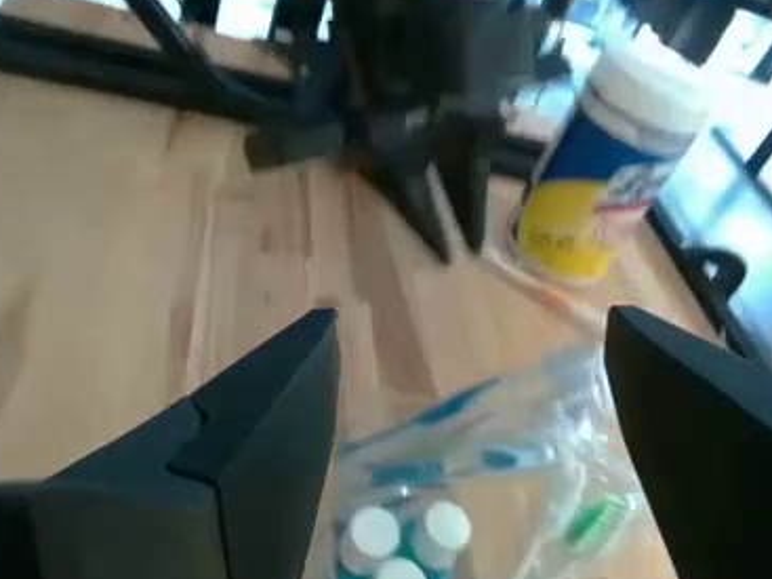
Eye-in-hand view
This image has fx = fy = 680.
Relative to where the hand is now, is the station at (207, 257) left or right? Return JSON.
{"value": "left"}
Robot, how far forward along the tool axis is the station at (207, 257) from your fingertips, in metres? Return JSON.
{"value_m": 0.373}
